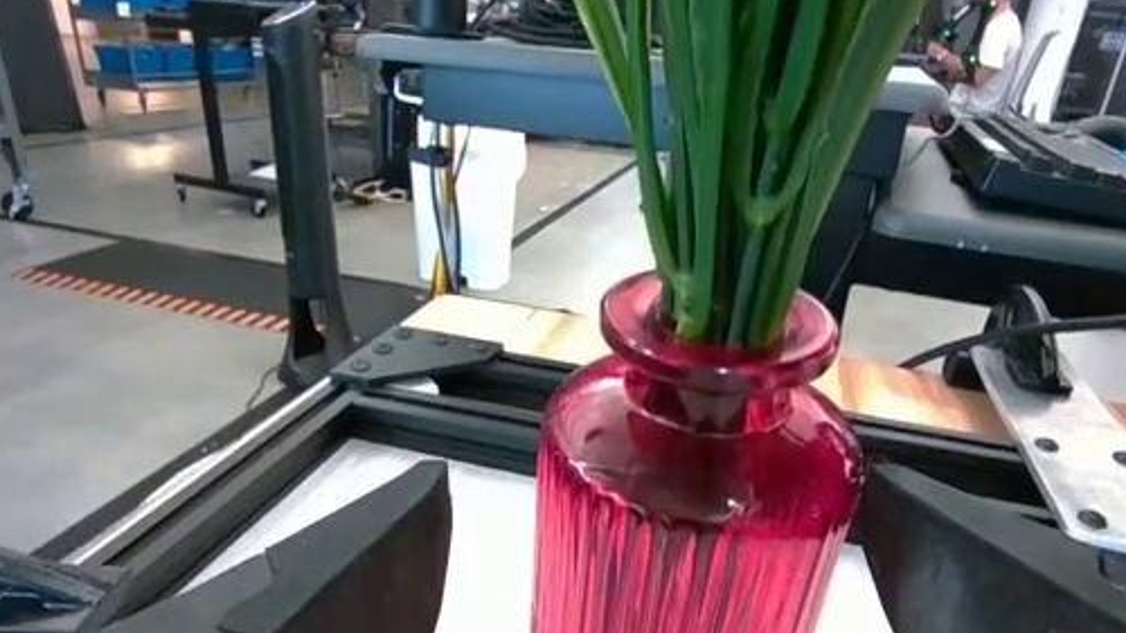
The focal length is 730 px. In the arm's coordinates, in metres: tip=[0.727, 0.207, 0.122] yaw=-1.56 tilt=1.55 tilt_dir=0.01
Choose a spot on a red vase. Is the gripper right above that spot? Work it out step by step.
Red vase: pixel (701, 460)
Spot straight below the gripper: (661, 492)
Offset right in the image ≈ 0.005 m
Offset up in the image ≈ -0.001 m
Image right, in the arm's axes = (cos(yaw), sin(yaw)) = (cos(-1.56), sin(-1.56)) = (0.011, -1.000)
Image up, in the arm's axes = (-sin(yaw), cos(yaw)) = (1.000, 0.011)
Move = offset right × image right + offset up × image up = 0.005 × (0.011, -1.000) + (-0.001) × (1.000, 0.011) = (-0.001, -0.005) m
Goal = tip + move = (0.727, 0.207) + (-0.001, -0.005) = (0.726, 0.202) m
Length of the move = √((-0.001)² + (-0.005)²) = 0.005 m
Lined up (within 0.02 m)? 0.005 < 0.02, so yes
